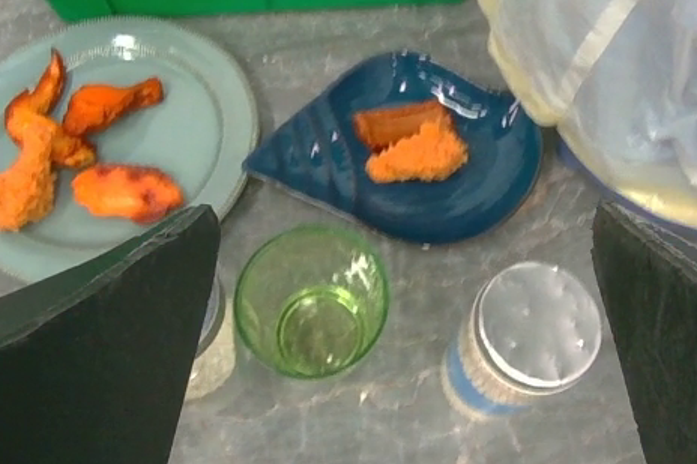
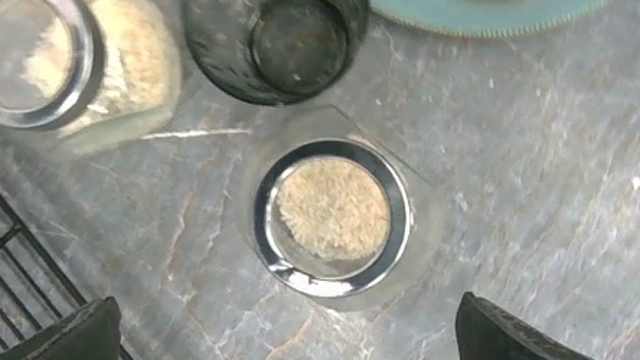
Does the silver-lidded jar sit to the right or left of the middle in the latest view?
Left.
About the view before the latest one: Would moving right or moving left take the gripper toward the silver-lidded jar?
Right.
